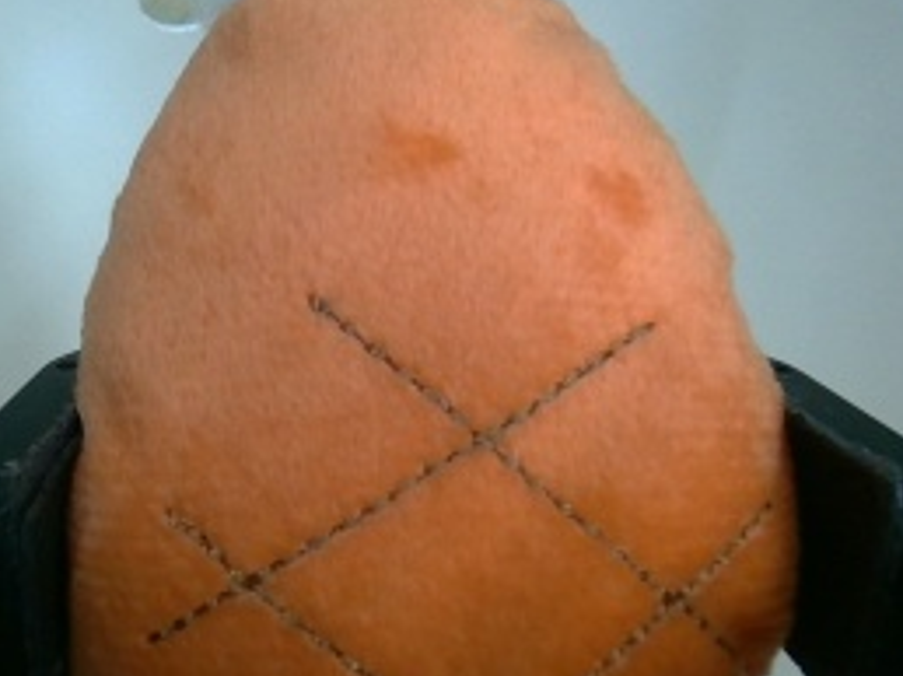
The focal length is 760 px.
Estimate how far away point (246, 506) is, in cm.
6.5
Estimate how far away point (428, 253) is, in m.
0.065
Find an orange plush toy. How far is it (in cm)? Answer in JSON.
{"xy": [425, 408], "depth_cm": 6.5}
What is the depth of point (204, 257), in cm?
6.8
